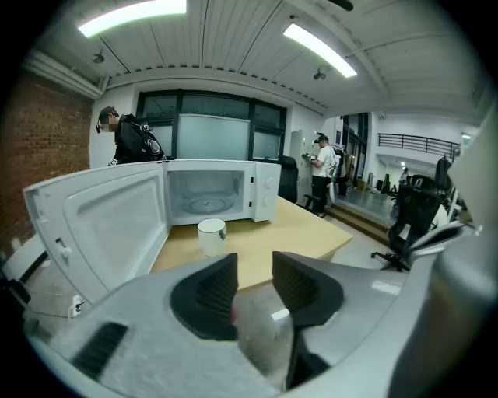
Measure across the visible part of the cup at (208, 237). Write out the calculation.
Physical size ≈ 7.1 cm
Edge pixels: (198, 237), (225, 237)
Apparent size = 225 - 198 = 27 px
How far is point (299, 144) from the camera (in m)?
2.380
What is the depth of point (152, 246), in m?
0.240
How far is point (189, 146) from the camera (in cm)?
218.1
